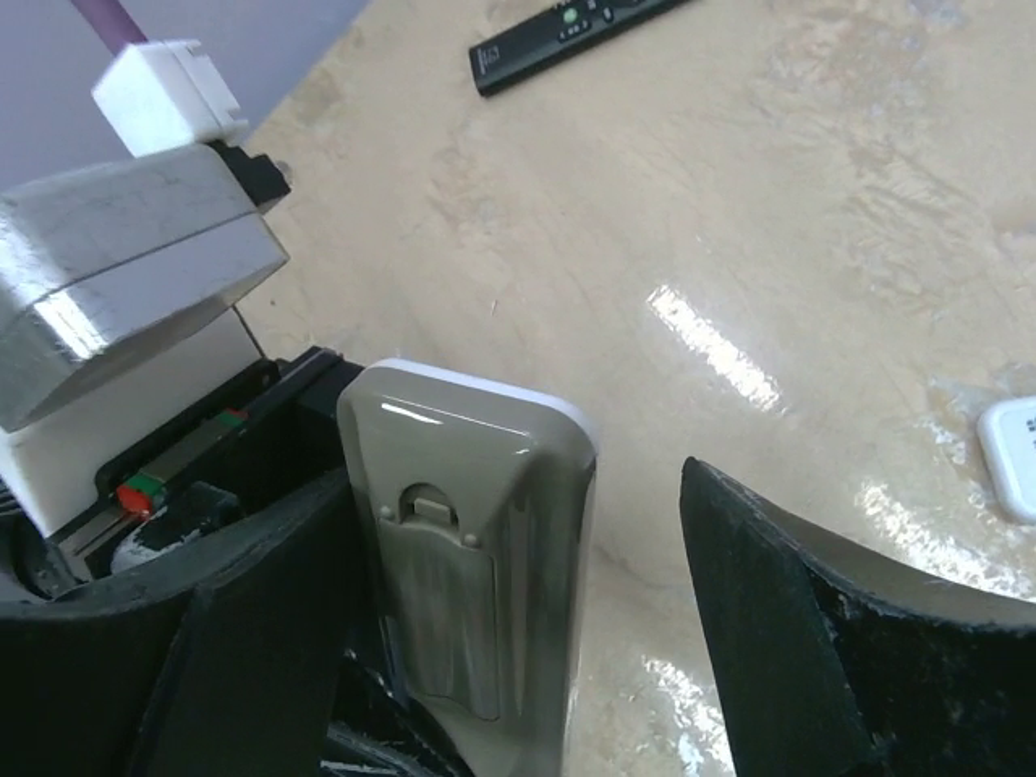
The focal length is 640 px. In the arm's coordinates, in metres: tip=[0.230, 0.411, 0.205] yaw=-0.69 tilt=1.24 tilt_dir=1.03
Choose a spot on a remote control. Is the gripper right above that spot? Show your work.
Remote control: pixel (573, 25)
Spot straight below the gripper: (524, 474)
Error right in the image ≈ -0.034 m, ignoring height (the point only appears right of the landing spot because of the viewpoint)
Error up in the image ≈ 0.316 m
Image right, in the arm's axes = (cos(yaw), sin(yaw)) = (cos(-0.69), sin(-0.69)) = (0.771, -0.637)
Image up, in the arm's axes = (-sin(yaw), cos(yaw)) = (0.637, 0.771)
Move = error right * image right + error up * image up = -0.034 * (0.771, -0.637) + 0.316 * (0.637, 0.771) = (0.175, 0.265) m
Goal = tip + move = (0.230, 0.411) + (0.175, 0.265) = (0.405, 0.676) m
Length of the move = sqrt(0.175^2 + 0.265^2) = 0.318 m
Lined up (within 0.02 m)? 0.318 >= 0.02, so no
